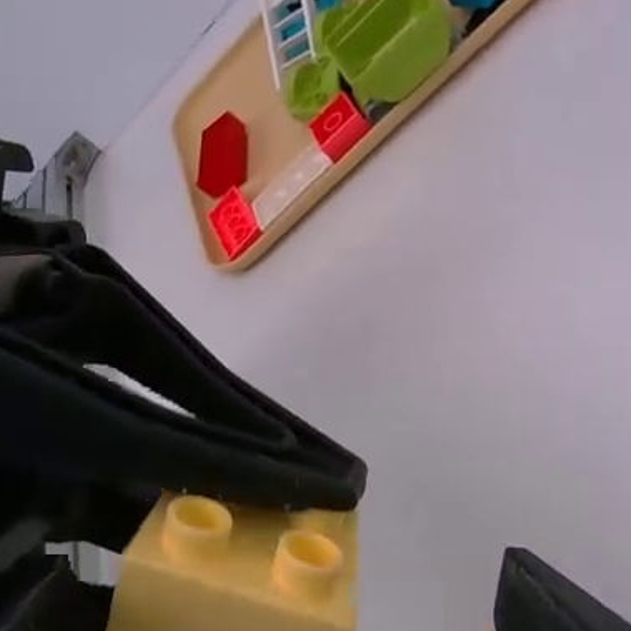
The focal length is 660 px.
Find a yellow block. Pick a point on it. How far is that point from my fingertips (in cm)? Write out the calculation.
Where the fingertips would meet: at (288, 588), depth ≈ 9.5 cm
Yellow block: at (228, 628), depth ≈ 8.4 cm
Ahead = object depth - fingertip depth = 8.4 - 9.5 = -1.1 cm
Right of the fingertips ≈ -0.8 cm
Down from the fingertips ≈ 0.1 cm
Straight-line distance = sqrt(ahead^2 + right^2 + down^2) = sqrt((-1.1)^2 + (-0.8)^2 + 0.1^2) = 1.4 cm
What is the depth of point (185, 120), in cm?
60.2
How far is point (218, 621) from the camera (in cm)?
8.4
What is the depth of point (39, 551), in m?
0.130
